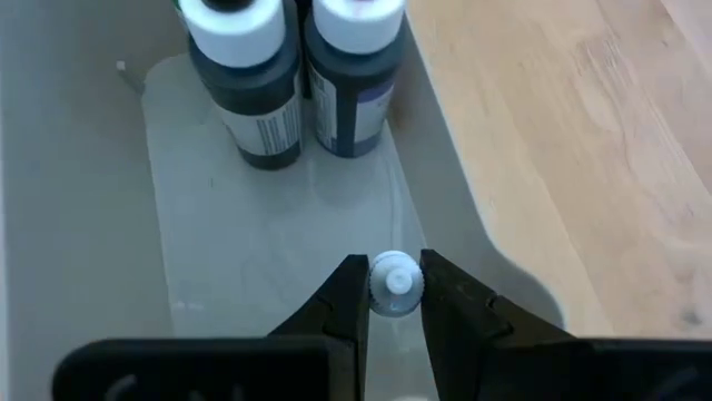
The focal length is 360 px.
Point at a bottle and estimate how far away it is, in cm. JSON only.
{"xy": [354, 29], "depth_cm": 10.4}
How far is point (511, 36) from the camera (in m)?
0.23
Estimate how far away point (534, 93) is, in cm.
21.6
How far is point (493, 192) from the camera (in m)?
0.20
